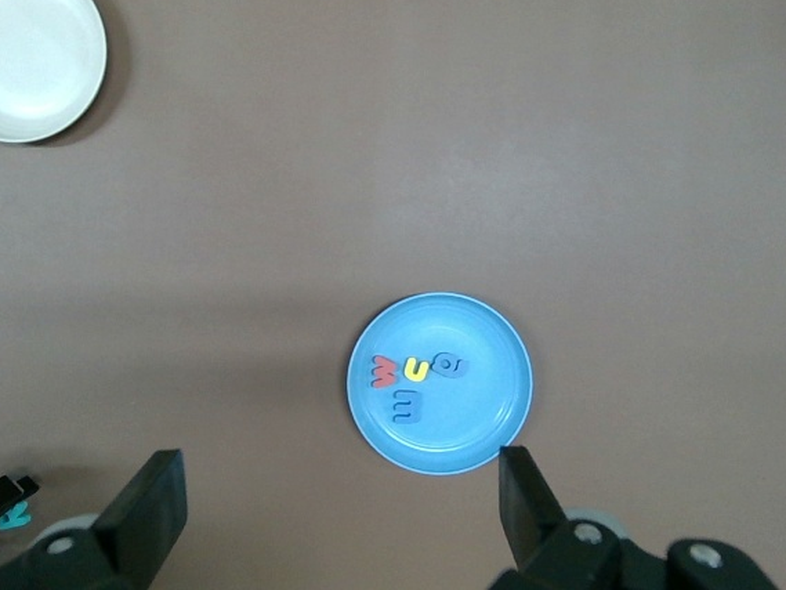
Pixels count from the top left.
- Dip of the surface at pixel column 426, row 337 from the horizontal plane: 1 degree
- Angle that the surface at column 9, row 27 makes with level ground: 2 degrees
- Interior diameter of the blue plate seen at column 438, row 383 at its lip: 0.19 m
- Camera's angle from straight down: 5 degrees
